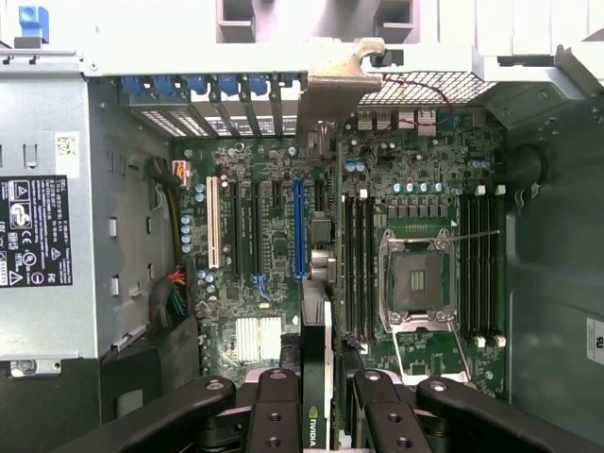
The processor socket near (415,284) or the point at (272,45), which one's closer? Answer in a sentence.
Answer:
The point at (272,45) is in front.
how far away is the point at (156,124) from the camera in this shot
Tell me briefly.
Answer:
Around 29.9 centimeters.
If I'm looking through this camera, how far away is the point at (355,194)? Answer in a sentence.
Answer:
The depth is 36.0 centimeters.
Is the camera more than 40 centimeters away from the point at (577,429)? (yes/no)
Answer:
no
distance from the processor socket near (415,284) to the point at (134,386)? Tell me briefly.
Answer:
About 26.3 centimeters apart.
Report the depth value at the point at (542,237). Answer in a sentence.
Answer:
The camera is 32.3 centimeters from the point at (542,237).
Not the pixel distance, the real one: how far is the point at (542,237) from the point at (272,45)? Tell me briefly.
Answer:
27.7 centimeters
Estimate the camera's range to the point at (185,96). Tell me briefly.
Answer:
Looks like 25.2 centimeters.
